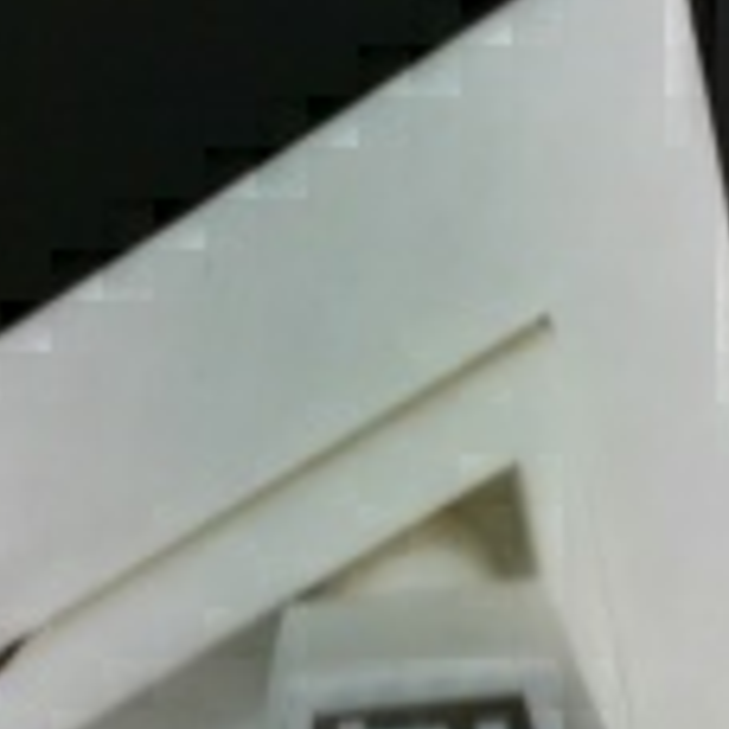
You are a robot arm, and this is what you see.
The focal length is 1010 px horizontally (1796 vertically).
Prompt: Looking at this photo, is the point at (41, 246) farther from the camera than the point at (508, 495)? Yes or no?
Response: yes

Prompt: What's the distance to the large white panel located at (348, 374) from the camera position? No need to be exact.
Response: approx. 116 mm

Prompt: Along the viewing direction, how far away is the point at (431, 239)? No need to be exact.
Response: approx. 114 mm

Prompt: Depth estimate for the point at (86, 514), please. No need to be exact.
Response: approx. 120 mm

